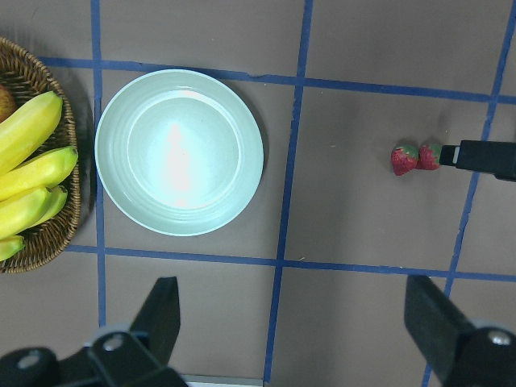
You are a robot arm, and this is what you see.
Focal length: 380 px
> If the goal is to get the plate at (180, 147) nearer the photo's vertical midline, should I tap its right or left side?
Left.
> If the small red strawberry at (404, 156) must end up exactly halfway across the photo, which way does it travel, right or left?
Left.
